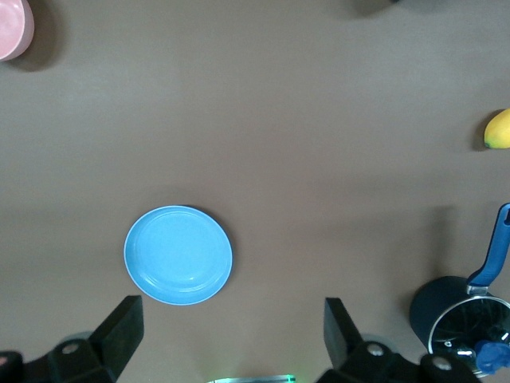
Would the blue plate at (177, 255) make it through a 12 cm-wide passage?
No.
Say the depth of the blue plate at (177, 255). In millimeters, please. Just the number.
584
